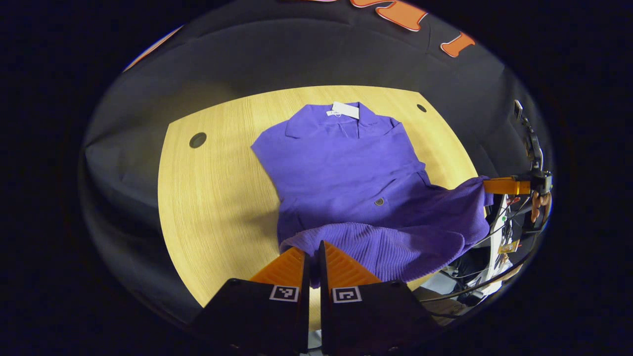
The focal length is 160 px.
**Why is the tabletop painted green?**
The tabletop isn't green; it is a light wood color.

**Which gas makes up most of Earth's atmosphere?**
Nitrogen

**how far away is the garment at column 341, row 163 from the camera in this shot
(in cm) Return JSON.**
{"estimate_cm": 38.5}

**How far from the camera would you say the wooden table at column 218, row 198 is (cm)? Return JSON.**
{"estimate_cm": 32.7}

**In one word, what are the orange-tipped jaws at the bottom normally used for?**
Gripping

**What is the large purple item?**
A garment with a collar

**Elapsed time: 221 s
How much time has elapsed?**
221 seconds have elapsed.

